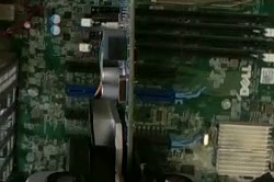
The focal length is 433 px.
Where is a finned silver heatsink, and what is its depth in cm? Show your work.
Location: (242, 147)
Opposite edges: (217, 149), (270, 152)
Size in pixels = sqrt((270 - 217)^2 + (152 - 149)^2) = 53 px
Physical size: about 4.4 cm
Depth = focal length * physical size / size in pixels = 433 * 4.4 / 53 = 35.9 cm
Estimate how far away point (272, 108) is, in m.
0.355
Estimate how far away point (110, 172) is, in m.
0.142
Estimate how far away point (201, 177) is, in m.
0.365
